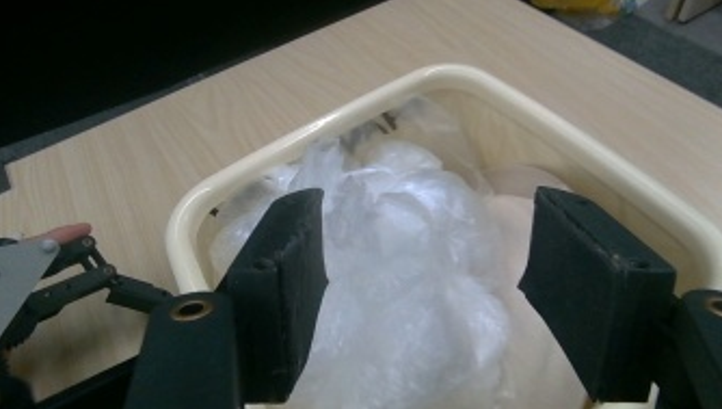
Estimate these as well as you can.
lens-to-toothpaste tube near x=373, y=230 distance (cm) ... Not in view.
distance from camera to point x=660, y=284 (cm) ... 6.8
